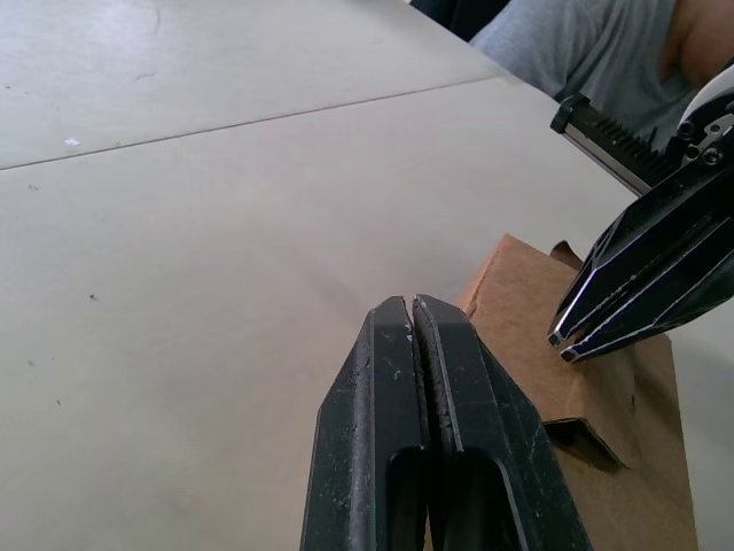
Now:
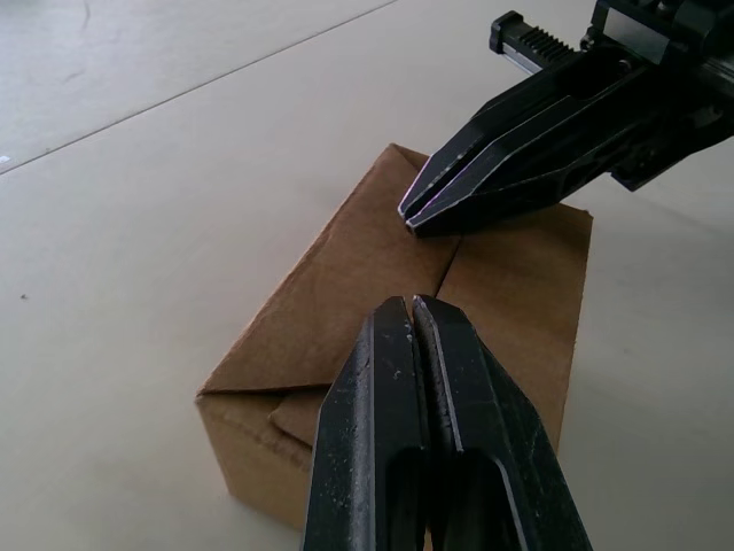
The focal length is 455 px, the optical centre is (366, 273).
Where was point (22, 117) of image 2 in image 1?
[91, 104]
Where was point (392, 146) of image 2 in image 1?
[508, 235]
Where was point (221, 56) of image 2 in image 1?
[288, 95]
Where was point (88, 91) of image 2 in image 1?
[159, 94]
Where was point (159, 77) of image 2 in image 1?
[229, 100]
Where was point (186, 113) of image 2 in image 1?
[255, 141]
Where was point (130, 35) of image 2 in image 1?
[200, 50]
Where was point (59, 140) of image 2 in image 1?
[128, 137]
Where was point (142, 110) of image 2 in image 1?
[212, 128]
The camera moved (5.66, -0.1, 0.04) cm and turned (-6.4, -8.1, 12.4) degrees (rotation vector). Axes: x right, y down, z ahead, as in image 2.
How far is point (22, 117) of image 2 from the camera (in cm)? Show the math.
Same point in image 1: (91, 104)
Lens distortion: small
Without the rotation = (91, 104) rotated by (6.4, 8.1, -12.4) degrees = (130, 115)
Shift in x = 130 − 22 = 108 px
Pixels from centre = 130 − 366 = -236 px
Depth = (focal length × move right − pixels from centre × move ahead) / shift = (455 × 5.66 − (-236) × 0.04) / 108 = (2575.3 − (-9.44)) / 108 = 2584.74 / 108 = 23.9 cm
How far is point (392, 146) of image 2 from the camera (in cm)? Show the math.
Same point in image 1: (508, 235)
Lens distortion: small
Without the rotation = (508, 235) rotated by (6.4, 8.1, -12.4) degrees = (567, 140)
Shift in x = 567 − 392 = 175 px
Pixels from centre = 567 − 366 = 201 px
Depth = (focal length × move right − pixels from centre × move ahead) / shift = (455 × 5.66 − 201 × 0.04) / 175 = (2575.3 − 8.04) / 175 = 2567.26 / 175 = 14.7 cm
